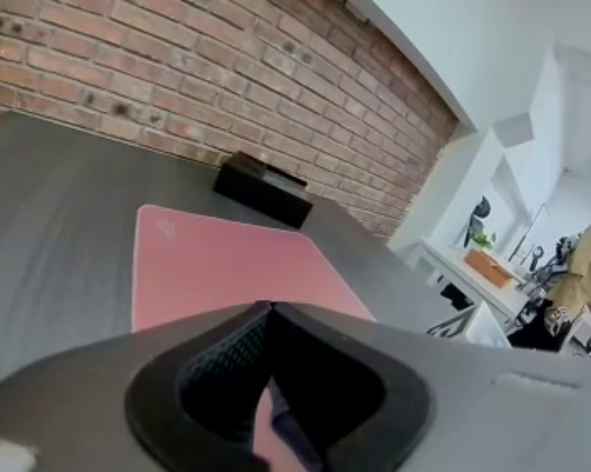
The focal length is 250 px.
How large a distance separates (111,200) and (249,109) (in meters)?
0.504

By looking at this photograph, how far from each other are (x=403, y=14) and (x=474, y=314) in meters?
0.881

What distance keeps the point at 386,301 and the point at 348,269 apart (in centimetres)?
11.4

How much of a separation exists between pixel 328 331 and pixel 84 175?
51.4cm

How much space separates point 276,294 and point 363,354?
343 millimetres

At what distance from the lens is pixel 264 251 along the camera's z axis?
1.647 feet

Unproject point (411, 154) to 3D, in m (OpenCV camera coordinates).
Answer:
(0.606, -0.401, 1.207)

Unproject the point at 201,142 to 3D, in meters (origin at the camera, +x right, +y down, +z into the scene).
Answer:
(-0.284, -0.277, 0.688)

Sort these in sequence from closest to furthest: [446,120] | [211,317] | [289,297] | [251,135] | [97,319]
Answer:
[211,317]
[97,319]
[289,297]
[251,135]
[446,120]

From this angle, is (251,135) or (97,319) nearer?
(97,319)

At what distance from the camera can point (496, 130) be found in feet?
3.849

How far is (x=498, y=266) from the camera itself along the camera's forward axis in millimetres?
1276

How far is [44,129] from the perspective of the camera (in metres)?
0.397

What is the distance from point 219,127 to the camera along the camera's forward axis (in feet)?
2.253

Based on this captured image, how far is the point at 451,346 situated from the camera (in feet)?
0.248

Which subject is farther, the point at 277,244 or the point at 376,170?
the point at 376,170

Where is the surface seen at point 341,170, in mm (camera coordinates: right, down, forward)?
(197, -270, 1037)

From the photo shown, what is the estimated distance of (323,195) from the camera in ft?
3.512

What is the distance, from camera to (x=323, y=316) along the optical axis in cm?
10.1

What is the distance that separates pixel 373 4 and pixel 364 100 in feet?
1.231

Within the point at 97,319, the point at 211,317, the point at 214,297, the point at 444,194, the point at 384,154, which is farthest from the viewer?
the point at 444,194

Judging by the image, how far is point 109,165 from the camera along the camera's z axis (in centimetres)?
44.6

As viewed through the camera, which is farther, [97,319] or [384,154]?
[384,154]
